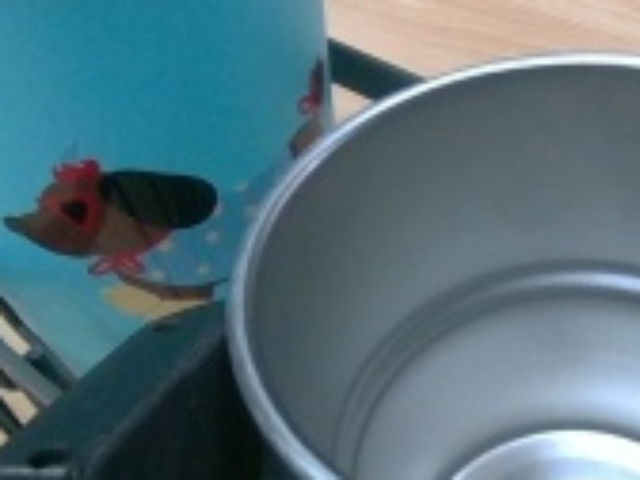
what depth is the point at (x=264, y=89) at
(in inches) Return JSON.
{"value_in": 5.1}
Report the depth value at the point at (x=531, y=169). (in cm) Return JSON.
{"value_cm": 11.6}
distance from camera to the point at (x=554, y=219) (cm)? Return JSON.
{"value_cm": 12.2}
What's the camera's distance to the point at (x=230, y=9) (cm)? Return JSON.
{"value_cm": 11.6}
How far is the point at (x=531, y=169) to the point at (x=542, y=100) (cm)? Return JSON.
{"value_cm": 1.2}
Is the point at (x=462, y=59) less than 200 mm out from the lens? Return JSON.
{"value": false}
